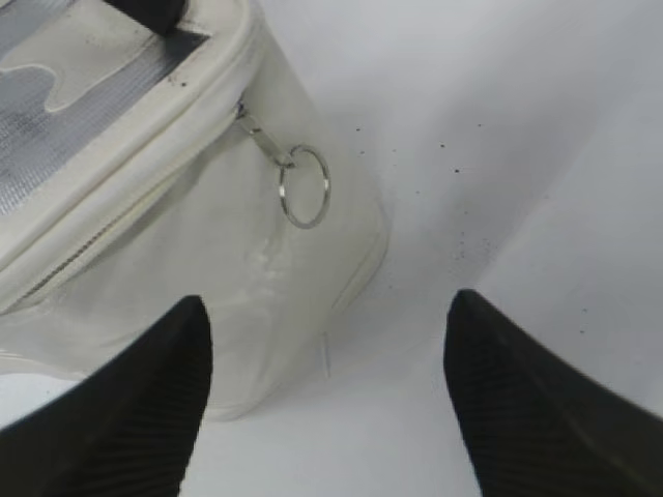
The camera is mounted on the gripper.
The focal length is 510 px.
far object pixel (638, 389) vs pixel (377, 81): pixel (377, 81)
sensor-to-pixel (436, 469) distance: 199 mm
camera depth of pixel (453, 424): 205 mm
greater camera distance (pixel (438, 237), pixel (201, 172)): pixel (438, 237)
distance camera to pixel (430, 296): 237 mm
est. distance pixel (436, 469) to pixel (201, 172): 143 mm
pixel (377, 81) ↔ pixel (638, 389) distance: 220 mm
